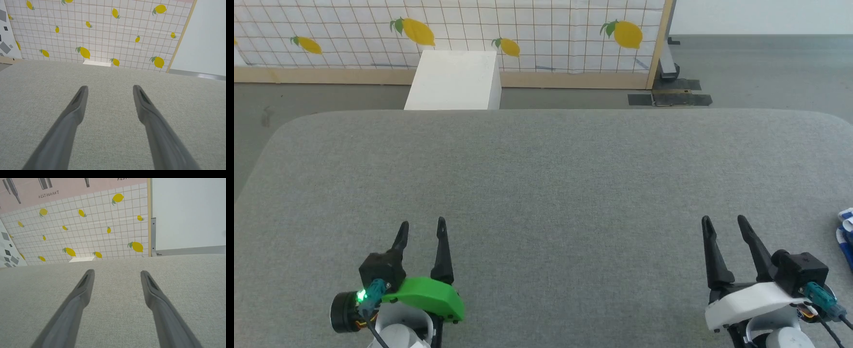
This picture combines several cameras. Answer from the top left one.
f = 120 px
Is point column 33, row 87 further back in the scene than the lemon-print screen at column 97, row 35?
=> no
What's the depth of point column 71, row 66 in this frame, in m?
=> about 0.402 m
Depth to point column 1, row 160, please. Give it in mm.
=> about 151 mm
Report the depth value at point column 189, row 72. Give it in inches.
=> about 45.4 in
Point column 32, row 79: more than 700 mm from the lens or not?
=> no
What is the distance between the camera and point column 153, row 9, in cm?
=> about 71.3 cm
